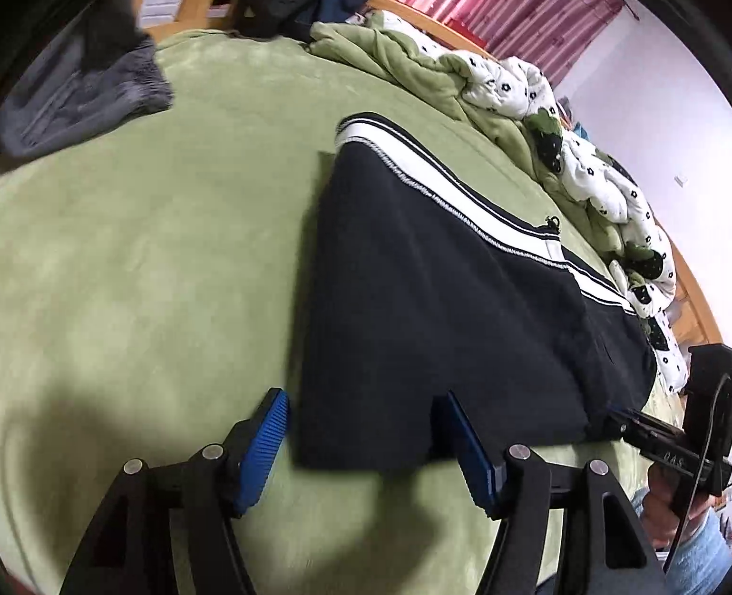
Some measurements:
Prompt: Find the distance between the spot at pixel (444, 139) and the camera. Tell me briefly.
Response: I'd say 0.45 m.

Prompt: How far is the spot at pixel (155, 452) from where the picture was taken? Tell me briefly.
Response: Roughly 0.07 m.

Prompt: What's the distance between the spot at pixel (444, 139) and the spot at pixel (376, 547)? Tell me briefly.
Response: Around 0.55 m.

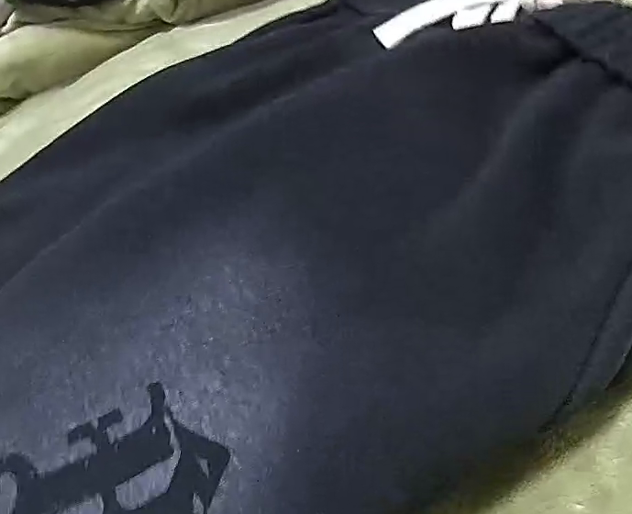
Prompt: Find the distance between the spot at pixel (49, 119) and the camera. Tell me briefly.
Response: I'd say 0.50 m.

Prompt: How far is the spot at pixel (385, 138) from where the picture was taken? Tell me briefly.
Response: Roughly 0.18 m.

Prompt: What's the distance between the spot at pixel (460, 4) and the spot at pixel (385, 138)? Tell me briefly.
Response: Around 0.13 m.

